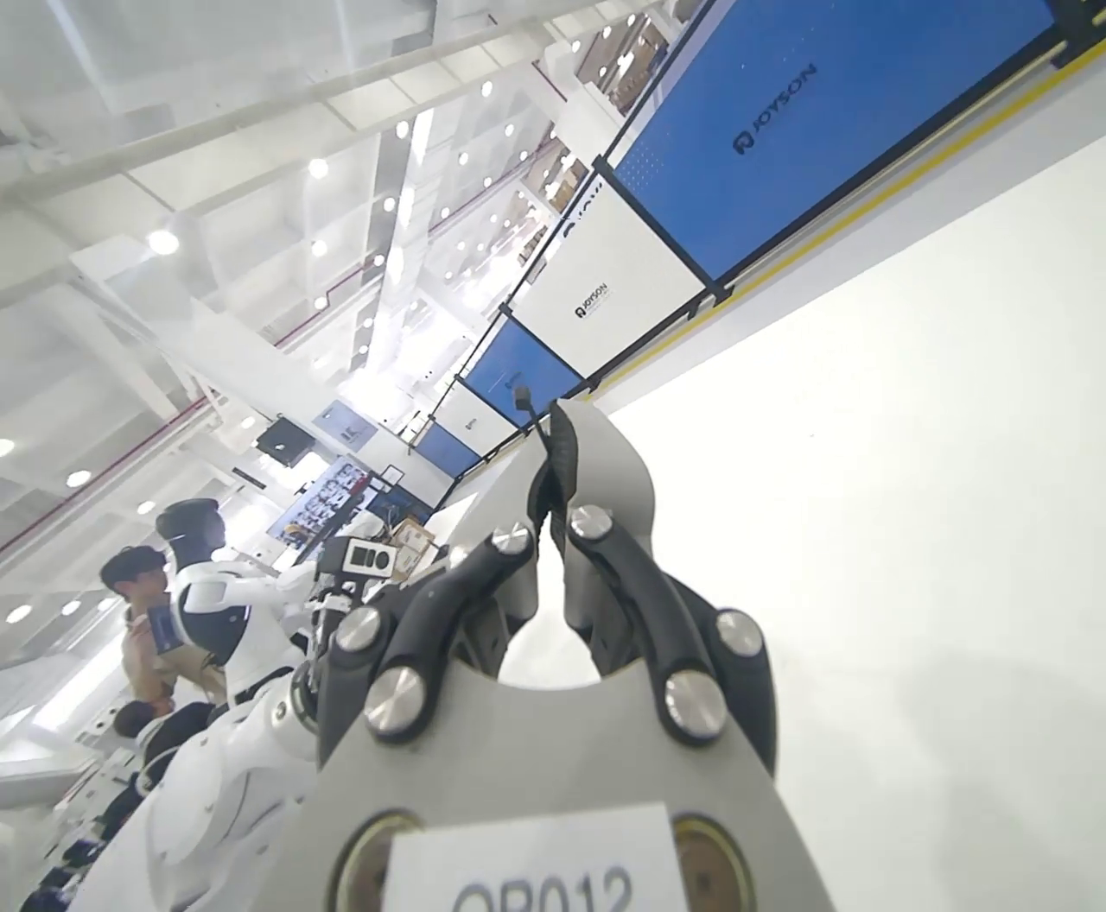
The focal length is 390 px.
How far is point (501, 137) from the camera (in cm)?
563.2
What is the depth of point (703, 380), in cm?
55.7
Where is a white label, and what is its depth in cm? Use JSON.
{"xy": [597, 859], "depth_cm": 4.3}
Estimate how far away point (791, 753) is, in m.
0.194
